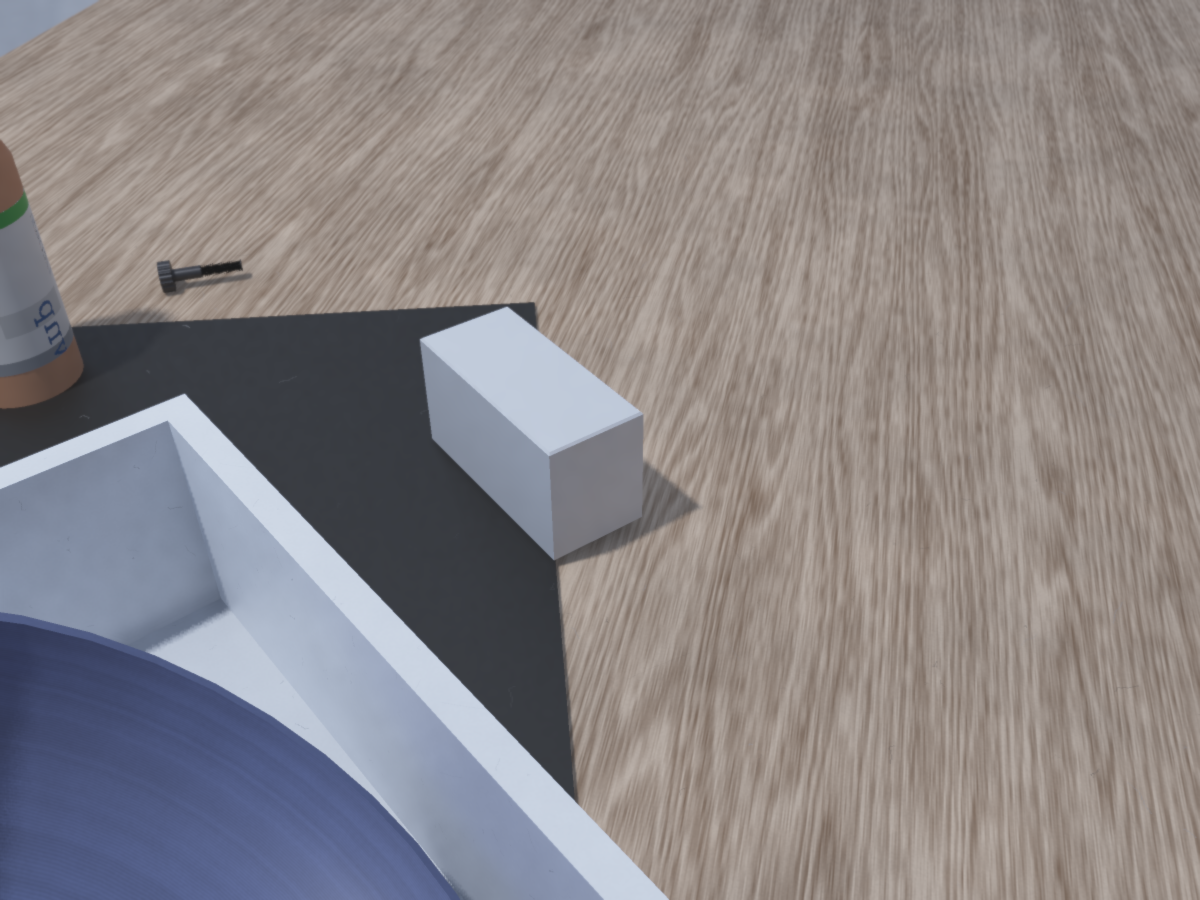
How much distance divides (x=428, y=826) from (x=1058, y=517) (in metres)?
0.248

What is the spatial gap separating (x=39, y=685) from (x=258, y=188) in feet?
1.399

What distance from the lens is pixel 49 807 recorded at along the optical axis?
250 mm

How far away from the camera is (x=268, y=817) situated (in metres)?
0.269

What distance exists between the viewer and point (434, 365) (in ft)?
1.375

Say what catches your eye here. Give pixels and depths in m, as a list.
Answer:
- bolt [191, 272]: 0.541 m

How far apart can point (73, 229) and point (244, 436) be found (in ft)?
0.717

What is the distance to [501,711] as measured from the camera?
347 mm

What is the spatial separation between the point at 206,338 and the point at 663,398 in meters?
0.201

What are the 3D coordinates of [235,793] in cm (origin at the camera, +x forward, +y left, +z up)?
(26.9, 8.3, -7.9)

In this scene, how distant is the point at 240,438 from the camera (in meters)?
0.452

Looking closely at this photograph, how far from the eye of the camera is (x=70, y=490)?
12.85 inches

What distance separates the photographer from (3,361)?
456 mm

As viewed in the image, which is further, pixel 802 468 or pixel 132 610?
pixel 802 468

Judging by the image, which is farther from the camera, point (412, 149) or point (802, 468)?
point (412, 149)

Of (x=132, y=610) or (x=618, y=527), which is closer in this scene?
(x=132, y=610)

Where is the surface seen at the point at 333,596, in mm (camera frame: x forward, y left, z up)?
(280, 64, -35)

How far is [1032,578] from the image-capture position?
1.284 ft
